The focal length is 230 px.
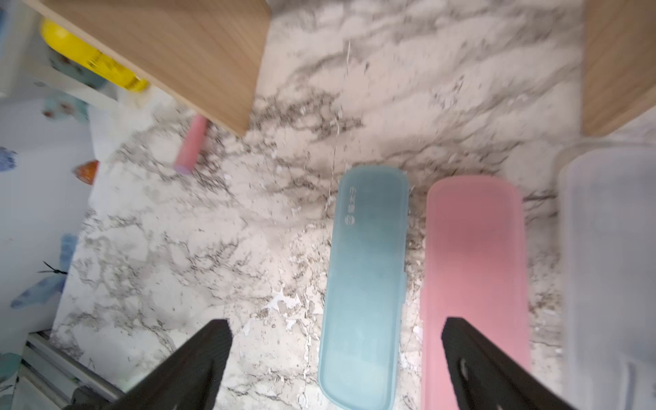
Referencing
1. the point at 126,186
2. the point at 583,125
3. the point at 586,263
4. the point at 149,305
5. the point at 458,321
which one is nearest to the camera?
the point at 458,321

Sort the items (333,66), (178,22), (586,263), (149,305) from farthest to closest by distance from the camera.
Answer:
(149,305)
(333,66)
(178,22)
(586,263)

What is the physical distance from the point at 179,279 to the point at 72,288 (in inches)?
10.87

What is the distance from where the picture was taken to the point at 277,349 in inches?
10.31

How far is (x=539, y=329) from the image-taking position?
0.186 m

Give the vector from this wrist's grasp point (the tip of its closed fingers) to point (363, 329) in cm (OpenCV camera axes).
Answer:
(2.8, 6.1, 12.6)

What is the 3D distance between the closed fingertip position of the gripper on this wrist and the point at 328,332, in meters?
0.150

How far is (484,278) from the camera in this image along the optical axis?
0.192 m

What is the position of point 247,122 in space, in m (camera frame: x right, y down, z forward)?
(-0.121, -0.112, 0.338)

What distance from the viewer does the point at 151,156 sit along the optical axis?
0.410 meters

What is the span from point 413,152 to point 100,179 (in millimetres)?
584

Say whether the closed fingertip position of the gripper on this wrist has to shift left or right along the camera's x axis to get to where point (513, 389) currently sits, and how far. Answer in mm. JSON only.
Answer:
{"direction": "right", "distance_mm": 47}

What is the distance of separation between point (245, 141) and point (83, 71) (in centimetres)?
36.2

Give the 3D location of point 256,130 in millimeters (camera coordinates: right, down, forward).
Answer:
(-105, -98, 331)

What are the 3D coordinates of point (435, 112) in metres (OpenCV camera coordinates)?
(0.113, -0.091, 0.245)

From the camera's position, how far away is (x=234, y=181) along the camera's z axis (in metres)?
0.329

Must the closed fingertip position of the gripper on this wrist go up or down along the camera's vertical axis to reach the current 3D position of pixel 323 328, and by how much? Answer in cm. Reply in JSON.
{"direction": "down", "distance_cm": 6.6}

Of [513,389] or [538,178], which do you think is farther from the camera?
[538,178]

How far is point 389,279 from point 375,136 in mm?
147

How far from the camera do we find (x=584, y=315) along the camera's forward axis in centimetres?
16.8

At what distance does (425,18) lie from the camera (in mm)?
268

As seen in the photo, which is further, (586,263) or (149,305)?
(149,305)

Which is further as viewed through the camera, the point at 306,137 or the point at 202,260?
the point at 202,260

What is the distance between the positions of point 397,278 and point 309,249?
10.3 centimetres

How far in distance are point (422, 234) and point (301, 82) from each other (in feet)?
0.800

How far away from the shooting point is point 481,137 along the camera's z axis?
225 millimetres

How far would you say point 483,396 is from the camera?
79 millimetres
